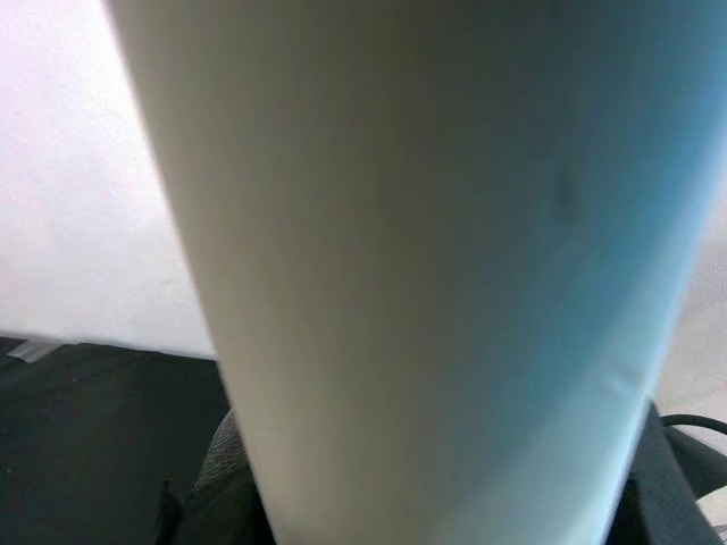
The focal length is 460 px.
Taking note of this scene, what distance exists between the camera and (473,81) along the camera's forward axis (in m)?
0.048

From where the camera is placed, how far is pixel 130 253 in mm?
487

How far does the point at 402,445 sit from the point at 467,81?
3.9 cm

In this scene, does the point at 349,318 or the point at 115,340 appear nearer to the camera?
the point at 349,318

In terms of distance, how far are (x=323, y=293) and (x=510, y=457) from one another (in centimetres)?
2.8

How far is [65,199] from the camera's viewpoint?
473mm

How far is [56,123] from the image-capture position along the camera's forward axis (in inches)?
16.80

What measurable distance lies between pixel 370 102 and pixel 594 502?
0.052 m

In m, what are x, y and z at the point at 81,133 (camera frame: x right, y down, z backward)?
(-0.264, -0.128, -0.425)

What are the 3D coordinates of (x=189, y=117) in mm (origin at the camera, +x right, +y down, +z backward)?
(-20, -18, -53)

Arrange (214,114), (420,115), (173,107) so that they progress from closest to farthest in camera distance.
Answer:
(420,115), (214,114), (173,107)

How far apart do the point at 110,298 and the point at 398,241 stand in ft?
1.873

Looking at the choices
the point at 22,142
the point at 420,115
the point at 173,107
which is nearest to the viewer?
the point at 420,115

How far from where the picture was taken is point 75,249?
508 mm

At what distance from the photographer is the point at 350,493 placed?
52 mm

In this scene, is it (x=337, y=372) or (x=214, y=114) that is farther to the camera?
(x=214, y=114)

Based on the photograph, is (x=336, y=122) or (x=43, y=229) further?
(x=43, y=229)

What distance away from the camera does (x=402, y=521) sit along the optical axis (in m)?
0.052

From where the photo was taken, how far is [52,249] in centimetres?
52.0

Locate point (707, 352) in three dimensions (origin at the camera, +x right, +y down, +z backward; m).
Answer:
(0.255, 0.061, -0.345)

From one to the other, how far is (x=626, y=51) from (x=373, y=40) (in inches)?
1.40

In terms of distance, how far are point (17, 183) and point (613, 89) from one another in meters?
0.585

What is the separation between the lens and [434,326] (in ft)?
0.160
